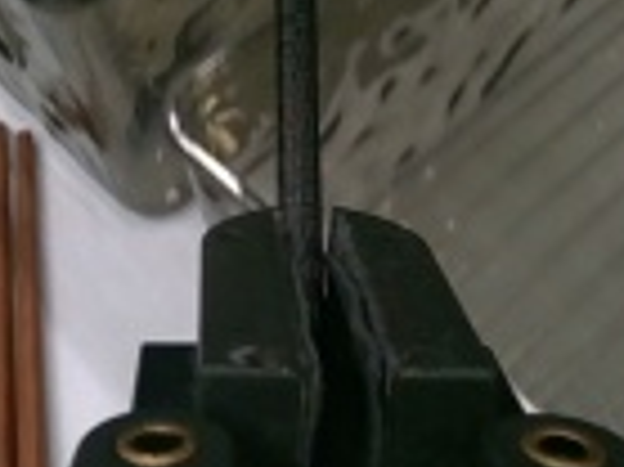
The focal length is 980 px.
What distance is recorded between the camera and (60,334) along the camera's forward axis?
8.63 inches

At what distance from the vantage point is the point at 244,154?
17.5 cm

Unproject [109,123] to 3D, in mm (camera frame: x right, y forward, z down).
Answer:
(-42, 199, -23)

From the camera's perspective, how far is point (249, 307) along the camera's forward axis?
8.1cm

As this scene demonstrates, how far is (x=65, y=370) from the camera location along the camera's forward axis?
215 mm

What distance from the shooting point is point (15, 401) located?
8.23 inches

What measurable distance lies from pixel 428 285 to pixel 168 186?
147 mm

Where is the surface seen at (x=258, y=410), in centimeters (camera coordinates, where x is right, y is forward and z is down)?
(-0.4, 7.3, 1.3)

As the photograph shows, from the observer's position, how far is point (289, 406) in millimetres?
73

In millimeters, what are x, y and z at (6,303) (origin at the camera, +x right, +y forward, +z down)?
(-71, 220, 16)

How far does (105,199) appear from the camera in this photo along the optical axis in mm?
237

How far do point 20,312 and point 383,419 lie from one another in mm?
162

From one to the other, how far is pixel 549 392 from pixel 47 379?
10.7cm

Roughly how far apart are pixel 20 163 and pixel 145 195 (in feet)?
0.129

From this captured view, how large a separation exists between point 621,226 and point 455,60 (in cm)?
5.1

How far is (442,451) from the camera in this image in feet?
0.243

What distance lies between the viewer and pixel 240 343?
7.6cm

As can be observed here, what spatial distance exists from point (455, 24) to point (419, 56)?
10 mm
